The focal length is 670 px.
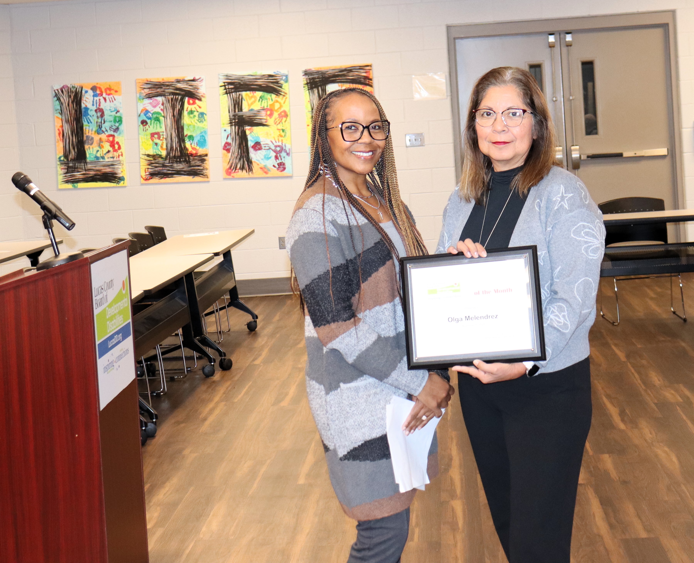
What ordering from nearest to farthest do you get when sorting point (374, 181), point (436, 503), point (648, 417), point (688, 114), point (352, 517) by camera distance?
point (352, 517), point (374, 181), point (436, 503), point (648, 417), point (688, 114)

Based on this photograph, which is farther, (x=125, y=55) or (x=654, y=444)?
(x=125, y=55)

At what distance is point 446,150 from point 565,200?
5.45 metres

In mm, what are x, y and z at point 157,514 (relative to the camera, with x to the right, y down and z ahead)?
(-721, 884, 2559)

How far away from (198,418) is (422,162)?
3974mm

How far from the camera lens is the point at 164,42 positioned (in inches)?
262

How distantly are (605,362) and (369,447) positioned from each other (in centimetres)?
308

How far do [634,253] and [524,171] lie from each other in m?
3.64

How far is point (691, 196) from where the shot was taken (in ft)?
21.6

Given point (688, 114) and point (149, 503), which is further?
point (688, 114)

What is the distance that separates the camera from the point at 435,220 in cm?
677

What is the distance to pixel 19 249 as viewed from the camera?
16.6 ft

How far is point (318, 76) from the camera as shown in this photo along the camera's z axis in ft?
21.6

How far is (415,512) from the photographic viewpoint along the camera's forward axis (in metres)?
2.45

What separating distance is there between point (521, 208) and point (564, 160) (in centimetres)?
564

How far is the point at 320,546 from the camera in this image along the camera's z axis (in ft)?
7.40

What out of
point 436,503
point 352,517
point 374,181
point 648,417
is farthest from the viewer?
point 648,417

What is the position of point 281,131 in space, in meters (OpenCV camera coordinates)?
(-0.64, -1.48, 6.66)

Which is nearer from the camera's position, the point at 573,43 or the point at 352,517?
the point at 352,517

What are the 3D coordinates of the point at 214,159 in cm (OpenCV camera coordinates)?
(-133, -122, 674)

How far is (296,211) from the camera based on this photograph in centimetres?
141

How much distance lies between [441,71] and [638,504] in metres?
5.07

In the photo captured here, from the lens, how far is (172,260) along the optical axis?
4.43m
